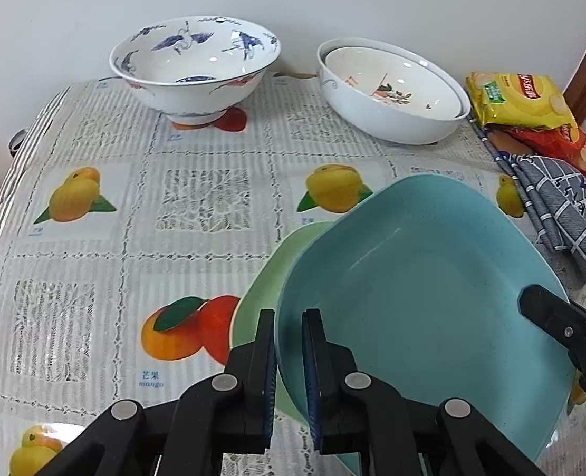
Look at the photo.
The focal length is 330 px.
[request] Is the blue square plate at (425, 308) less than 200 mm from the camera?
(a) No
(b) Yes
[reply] b
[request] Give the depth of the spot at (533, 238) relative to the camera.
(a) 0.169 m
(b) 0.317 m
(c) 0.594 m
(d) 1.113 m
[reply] b
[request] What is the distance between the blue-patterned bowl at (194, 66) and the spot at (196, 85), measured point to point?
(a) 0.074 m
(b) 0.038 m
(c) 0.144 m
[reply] c
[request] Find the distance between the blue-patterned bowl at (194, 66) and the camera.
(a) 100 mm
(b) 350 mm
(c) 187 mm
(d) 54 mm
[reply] b
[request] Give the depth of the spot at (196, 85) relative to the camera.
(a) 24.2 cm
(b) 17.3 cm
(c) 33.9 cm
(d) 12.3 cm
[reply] a
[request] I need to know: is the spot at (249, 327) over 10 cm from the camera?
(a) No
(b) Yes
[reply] b
